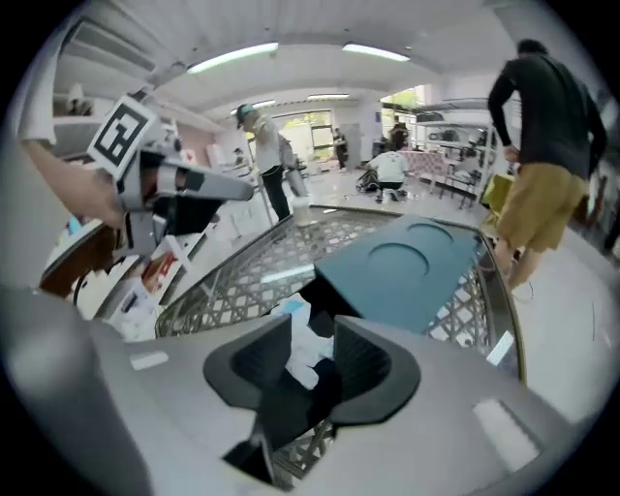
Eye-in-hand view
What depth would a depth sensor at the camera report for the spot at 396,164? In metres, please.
1.83
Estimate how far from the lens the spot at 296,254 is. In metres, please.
0.37
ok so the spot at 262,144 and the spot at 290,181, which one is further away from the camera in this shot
spot at 290,181
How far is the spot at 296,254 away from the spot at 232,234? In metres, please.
2.07
